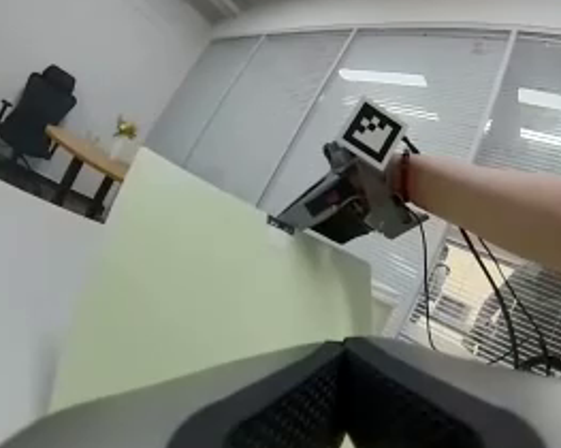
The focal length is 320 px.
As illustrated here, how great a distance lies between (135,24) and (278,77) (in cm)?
195.0

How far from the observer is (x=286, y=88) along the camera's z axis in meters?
2.14

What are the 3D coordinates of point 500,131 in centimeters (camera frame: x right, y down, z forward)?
(95.0, -39.2, 115.9)

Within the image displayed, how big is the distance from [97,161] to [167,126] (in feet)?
5.00

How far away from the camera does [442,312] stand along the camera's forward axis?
1.12 m

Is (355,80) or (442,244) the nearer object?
(442,244)

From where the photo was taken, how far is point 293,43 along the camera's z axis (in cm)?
231.5

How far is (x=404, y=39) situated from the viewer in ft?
5.44

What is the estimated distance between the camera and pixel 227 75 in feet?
8.98

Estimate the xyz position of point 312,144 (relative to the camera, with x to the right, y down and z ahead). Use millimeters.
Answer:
(181, -462, 1808)

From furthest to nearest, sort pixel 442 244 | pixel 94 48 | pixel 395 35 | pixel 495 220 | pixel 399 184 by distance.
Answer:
pixel 94 48
pixel 395 35
pixel 442 244
pixel 399 184
pixel 495 220

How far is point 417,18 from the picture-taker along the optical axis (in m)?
1.66

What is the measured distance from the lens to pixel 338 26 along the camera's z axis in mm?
2034

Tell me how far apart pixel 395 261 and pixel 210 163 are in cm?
158.4

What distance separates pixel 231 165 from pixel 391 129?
6.401 feet

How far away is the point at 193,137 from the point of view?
265.8 cm

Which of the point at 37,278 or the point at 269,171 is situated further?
the point at 269,171

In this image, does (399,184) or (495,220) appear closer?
(495,220)

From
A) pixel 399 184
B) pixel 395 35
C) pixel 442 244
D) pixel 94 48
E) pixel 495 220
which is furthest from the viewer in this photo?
pixel 94 48

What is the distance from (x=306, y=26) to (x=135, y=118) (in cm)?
204.5

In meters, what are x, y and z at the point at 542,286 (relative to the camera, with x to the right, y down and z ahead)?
(0.912, 0.251, 0.915)

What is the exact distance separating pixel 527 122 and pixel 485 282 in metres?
0.72

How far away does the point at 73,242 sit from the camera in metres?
0.54
